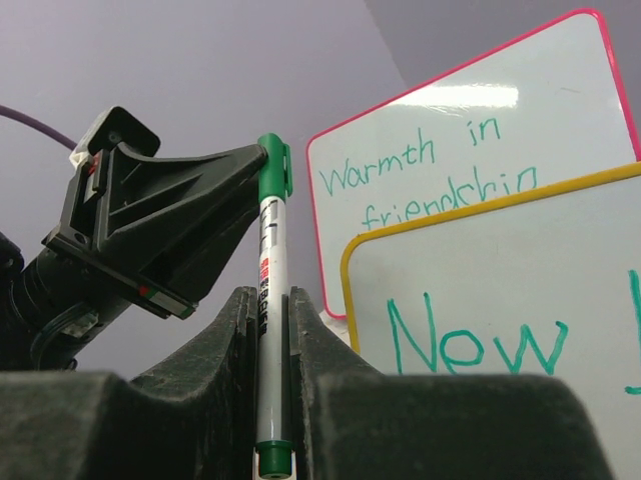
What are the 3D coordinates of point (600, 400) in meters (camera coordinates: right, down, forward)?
(0.130, 0.075, 0.208)

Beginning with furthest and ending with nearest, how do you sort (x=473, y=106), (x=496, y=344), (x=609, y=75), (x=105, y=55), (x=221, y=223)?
(x=105, y=55) > (x=473, y=106) > (x=609, y=75) > (x=496, y=344) > (x=221, y=223)

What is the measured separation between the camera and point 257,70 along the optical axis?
70.4 centimetres

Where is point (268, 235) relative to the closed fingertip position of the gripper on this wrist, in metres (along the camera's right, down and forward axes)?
(-0.004, -0.022, 0.012)

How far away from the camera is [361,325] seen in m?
0.30

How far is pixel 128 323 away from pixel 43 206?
0.691ft

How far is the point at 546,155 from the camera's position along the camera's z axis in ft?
1.63

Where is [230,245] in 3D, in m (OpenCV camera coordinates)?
(-0.043, 0.003, 0.204)

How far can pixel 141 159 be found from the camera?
230 mm

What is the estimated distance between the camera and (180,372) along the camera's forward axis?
7.5 cm

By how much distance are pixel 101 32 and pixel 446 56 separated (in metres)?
0.54

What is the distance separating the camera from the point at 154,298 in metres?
0.21

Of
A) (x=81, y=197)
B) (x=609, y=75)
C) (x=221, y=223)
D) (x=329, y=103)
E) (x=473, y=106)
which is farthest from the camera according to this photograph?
(x=329, y=103)

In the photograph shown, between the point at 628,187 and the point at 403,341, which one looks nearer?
the point at 628,187

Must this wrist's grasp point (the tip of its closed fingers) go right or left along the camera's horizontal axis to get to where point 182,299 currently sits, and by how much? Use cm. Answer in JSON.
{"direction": "left", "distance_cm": 5.3}

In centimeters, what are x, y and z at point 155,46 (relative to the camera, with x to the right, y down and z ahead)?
(-24.5, -28.8, 62.8)

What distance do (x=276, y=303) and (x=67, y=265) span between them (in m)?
0.14

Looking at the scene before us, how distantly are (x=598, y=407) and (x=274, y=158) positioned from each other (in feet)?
0.62

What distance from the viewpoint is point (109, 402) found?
0.04 metres

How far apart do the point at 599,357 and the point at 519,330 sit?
0.04 m

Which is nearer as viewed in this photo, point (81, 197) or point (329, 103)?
point (81, 197)

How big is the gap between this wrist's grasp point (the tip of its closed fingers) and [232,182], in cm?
6.2

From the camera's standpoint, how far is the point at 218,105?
68.0 cm

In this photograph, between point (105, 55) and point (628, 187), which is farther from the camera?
point (105, 55)

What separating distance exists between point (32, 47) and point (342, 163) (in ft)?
1.51

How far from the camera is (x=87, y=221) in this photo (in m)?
0.21

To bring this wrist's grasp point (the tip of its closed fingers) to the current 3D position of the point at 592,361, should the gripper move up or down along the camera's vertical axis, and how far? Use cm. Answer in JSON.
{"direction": "down", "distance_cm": 3.7}
